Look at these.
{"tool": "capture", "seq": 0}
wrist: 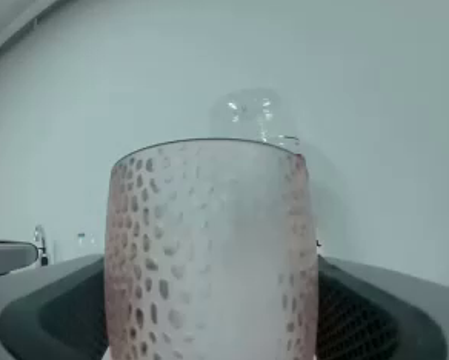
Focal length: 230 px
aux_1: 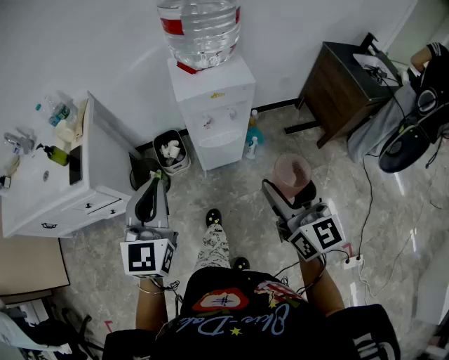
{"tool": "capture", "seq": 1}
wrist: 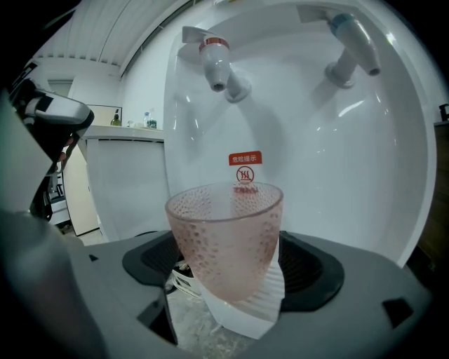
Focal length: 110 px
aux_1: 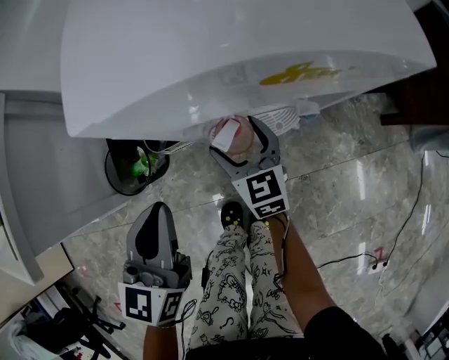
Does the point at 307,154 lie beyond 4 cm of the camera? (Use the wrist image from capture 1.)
yes
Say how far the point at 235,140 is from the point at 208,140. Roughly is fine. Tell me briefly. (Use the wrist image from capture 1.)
Roughly 3 cm in a straight line.
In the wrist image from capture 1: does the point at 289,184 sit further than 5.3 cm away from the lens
yes
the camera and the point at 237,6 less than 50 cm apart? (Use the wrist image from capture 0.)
no
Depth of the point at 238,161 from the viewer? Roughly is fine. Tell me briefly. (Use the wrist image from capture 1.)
Depth: 11 cm.
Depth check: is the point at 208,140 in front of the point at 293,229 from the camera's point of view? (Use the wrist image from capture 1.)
no
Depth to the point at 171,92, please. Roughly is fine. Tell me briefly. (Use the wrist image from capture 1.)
Roughly 10 cm.
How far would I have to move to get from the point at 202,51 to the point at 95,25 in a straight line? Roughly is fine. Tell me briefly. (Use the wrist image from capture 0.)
It's about 84 cm.
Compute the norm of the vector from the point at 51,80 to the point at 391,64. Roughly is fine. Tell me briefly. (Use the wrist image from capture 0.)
The distance is about 186 cm.
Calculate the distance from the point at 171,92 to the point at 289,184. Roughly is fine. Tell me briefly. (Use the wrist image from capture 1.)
Somewhere around 17 cm.
